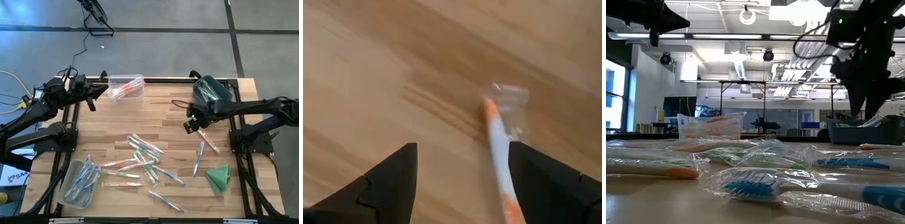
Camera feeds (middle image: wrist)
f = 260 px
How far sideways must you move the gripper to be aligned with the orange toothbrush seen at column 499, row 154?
2.7 cm right
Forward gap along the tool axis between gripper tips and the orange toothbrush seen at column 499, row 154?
5.4 cm
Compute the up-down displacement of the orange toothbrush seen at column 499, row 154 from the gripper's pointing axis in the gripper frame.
3.5 cm down
